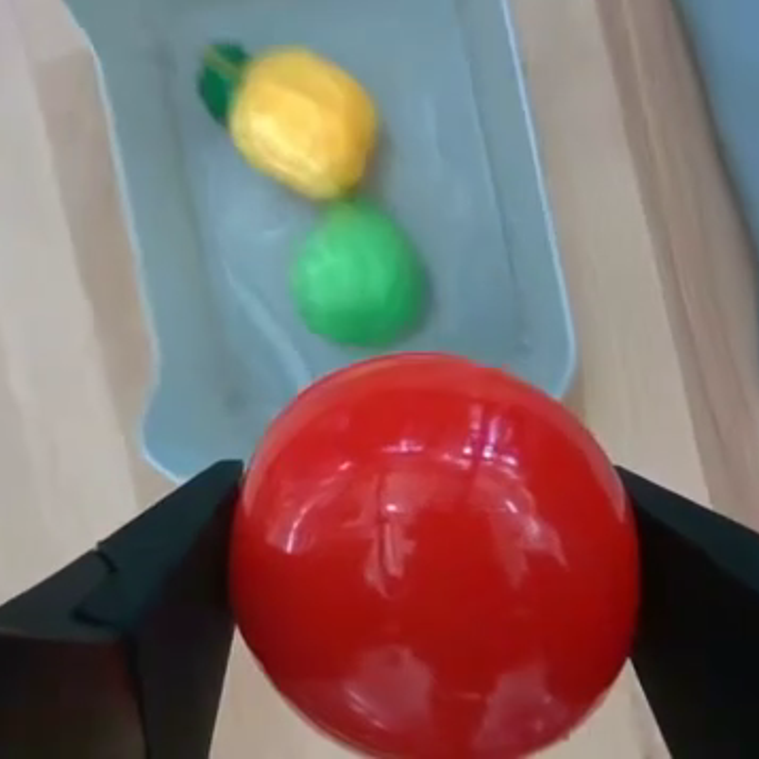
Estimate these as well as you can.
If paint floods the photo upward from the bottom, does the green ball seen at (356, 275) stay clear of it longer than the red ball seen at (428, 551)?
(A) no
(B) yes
(B) yes
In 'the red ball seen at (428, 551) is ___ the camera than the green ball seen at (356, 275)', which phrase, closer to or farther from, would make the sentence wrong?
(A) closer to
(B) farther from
(B) farther from
